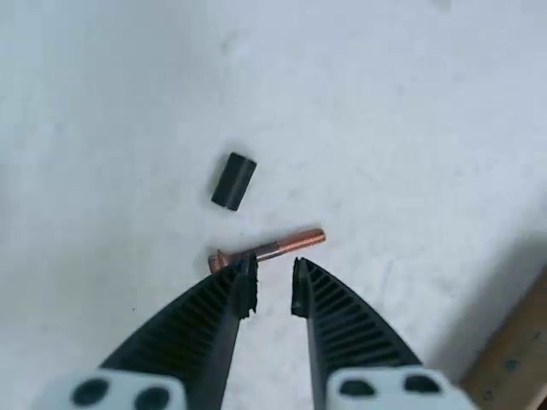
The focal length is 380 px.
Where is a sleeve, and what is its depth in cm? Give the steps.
Position in the image: (232, 181)
Edges: (222, 207), (244, 156)
Size in the image = √((244 - 222)² + (207 - 156)²) = 56 px
True size ≈ 3.3 cm
Distance from the camera = focal length · true size / size in the image = 380 · 3.3 / 56 = 22.4 cm
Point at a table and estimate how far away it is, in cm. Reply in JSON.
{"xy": [410, 102], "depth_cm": 25.0}
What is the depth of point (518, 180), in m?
0.252
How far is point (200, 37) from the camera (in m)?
0.247
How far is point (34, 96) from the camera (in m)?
0.245
